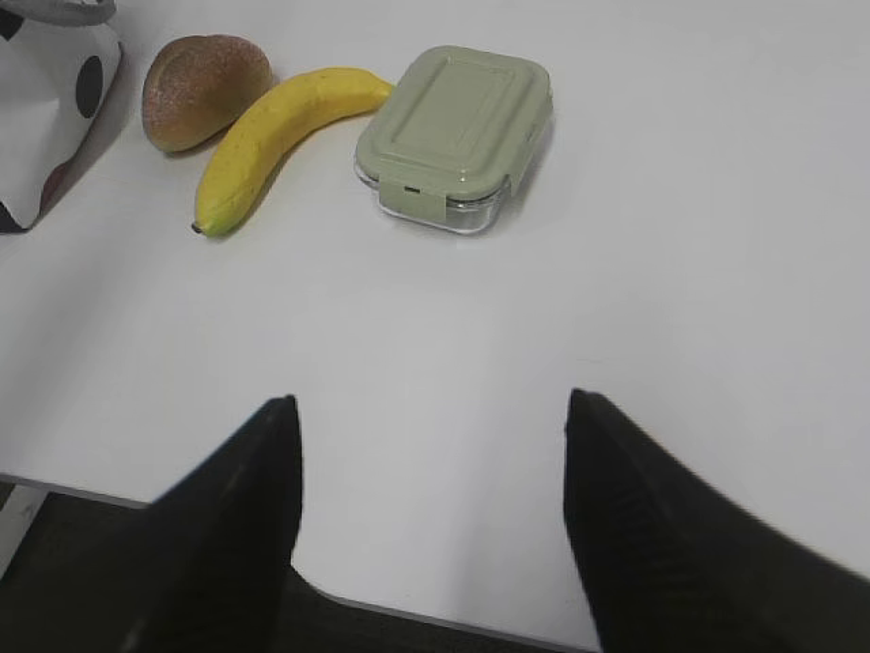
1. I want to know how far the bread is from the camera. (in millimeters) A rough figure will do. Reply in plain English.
It's about 483 millimetres away.
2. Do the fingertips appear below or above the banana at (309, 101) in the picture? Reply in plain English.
In the picture, the fingertips are below the banana at (309, 101).
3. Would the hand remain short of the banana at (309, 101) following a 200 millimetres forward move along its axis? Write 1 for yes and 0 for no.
1
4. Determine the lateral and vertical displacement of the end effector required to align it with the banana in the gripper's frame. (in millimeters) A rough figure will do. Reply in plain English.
Shift 84 millimetres left and 2 millimetres up.
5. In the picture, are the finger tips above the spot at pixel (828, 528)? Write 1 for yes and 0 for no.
1.
